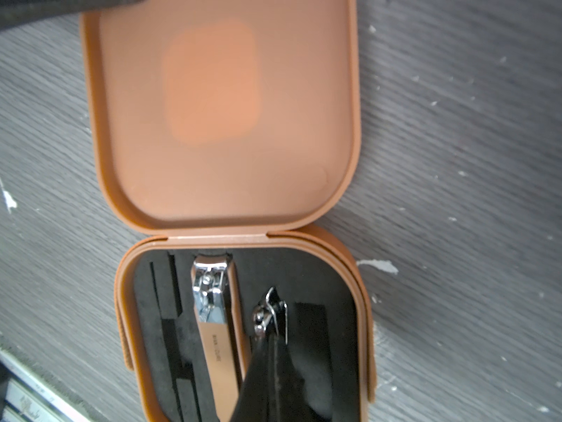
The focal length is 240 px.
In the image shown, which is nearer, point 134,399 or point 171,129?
point 171,129

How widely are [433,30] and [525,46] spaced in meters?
0.027

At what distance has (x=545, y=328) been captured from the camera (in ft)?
0.285

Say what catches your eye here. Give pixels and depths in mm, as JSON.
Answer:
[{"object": "open tan case", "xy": [226, 121], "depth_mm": 90}, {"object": "larger clipper", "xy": [214, 322], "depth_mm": 94}, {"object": "small clipper", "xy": [269, 310], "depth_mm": 89}]

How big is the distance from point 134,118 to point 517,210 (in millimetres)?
148

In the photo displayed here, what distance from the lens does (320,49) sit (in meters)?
0.081

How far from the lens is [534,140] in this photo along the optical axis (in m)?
0.077

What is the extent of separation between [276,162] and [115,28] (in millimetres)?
83

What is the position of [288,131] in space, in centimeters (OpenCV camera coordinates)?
(0.3, -2.7, 8.5)

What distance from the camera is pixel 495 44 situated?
0.246 feet

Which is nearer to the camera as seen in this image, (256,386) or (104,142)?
(256,386)

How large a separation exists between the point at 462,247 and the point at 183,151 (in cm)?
11.1

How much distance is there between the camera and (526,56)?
2.91 inches

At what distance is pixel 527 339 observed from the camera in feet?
0.291

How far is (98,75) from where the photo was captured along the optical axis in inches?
3.85

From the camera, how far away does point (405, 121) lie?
84 mm

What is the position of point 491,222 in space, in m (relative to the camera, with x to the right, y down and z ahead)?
(0.074, 0.004, 0.084)
